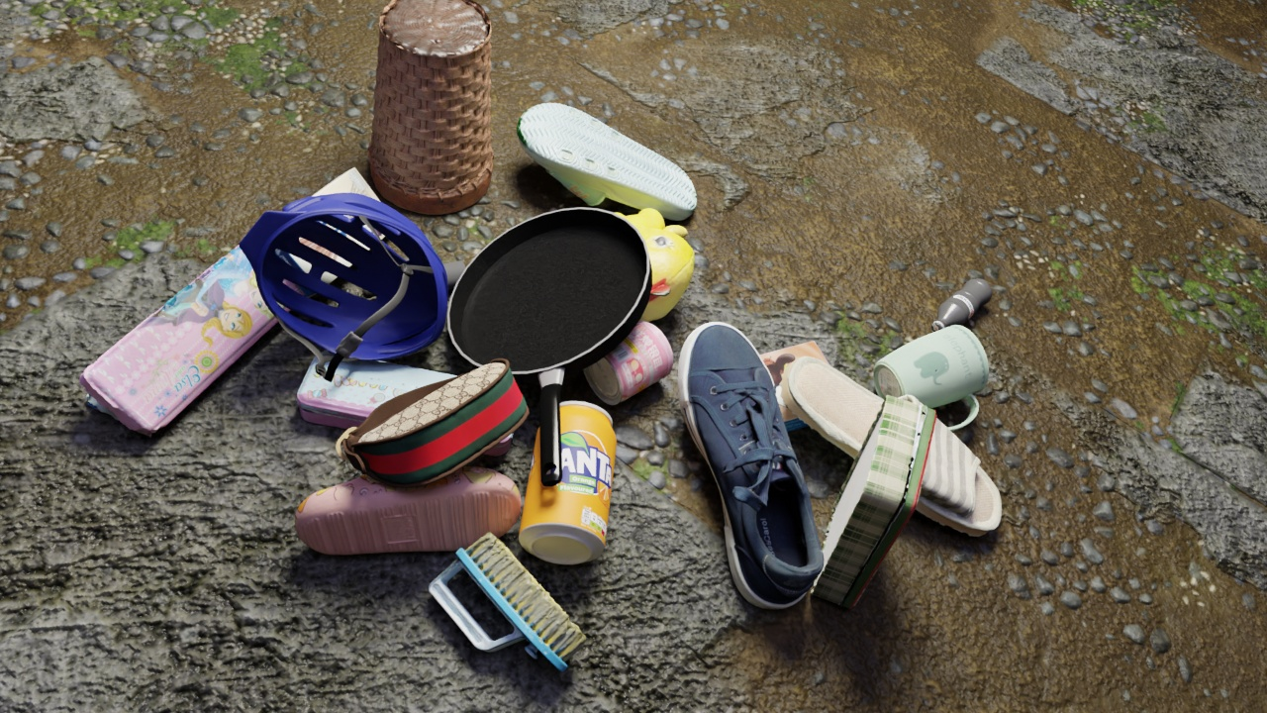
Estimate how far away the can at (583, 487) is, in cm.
86.1
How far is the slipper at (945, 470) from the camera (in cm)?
94.9
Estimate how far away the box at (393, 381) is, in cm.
90.9
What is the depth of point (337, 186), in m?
0.974
